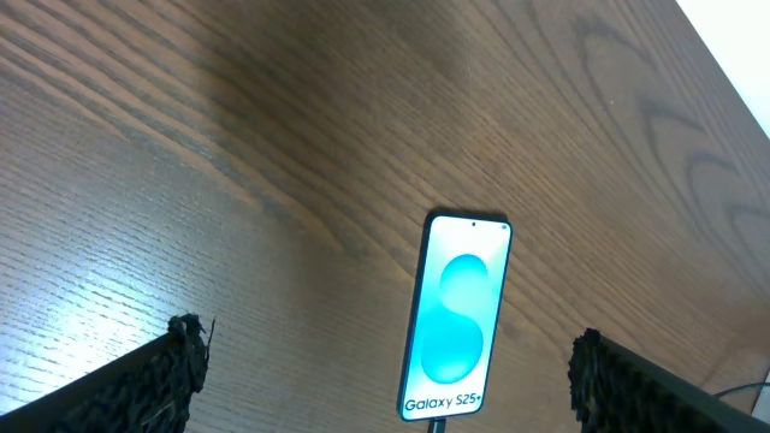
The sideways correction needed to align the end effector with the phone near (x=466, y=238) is 2.3 in to the right.
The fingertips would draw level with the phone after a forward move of 7.2 in.
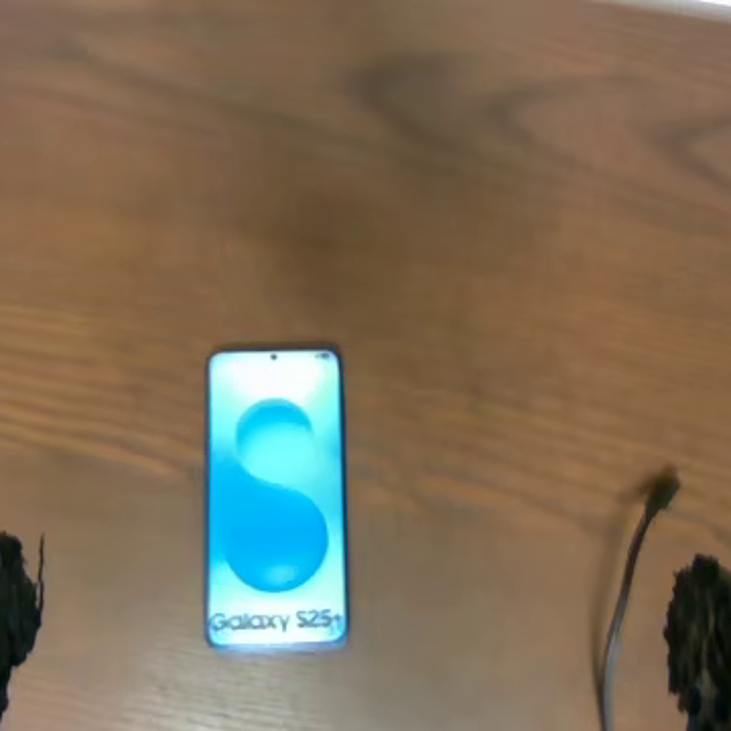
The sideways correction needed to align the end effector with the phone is 1.6 in to the left.
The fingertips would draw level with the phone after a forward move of 8.9 in.
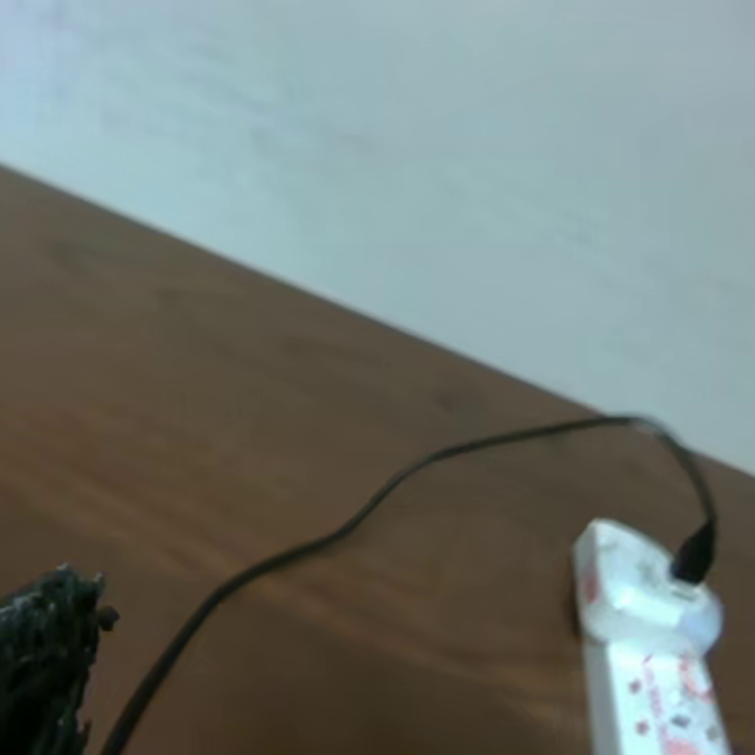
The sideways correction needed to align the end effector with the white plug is 4.6 in to the right.
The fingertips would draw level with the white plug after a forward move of 7.4 in.
